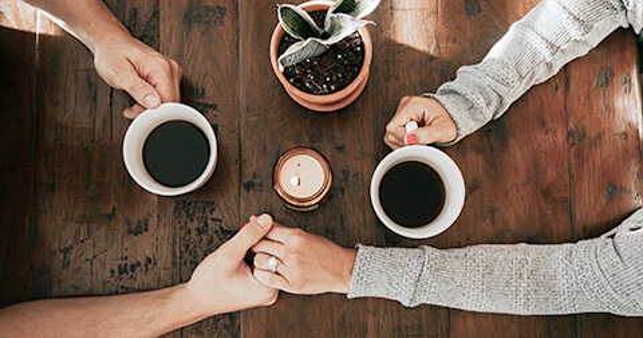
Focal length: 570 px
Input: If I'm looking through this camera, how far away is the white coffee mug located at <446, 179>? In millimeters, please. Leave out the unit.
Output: 555
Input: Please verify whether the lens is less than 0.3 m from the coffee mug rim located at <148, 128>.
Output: No
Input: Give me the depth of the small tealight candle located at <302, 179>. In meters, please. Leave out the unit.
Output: 0.587
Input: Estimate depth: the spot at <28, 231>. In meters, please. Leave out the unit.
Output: 0.627
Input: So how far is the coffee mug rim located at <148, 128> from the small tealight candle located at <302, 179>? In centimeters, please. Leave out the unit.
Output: 16.5
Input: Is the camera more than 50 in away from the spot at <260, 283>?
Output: No
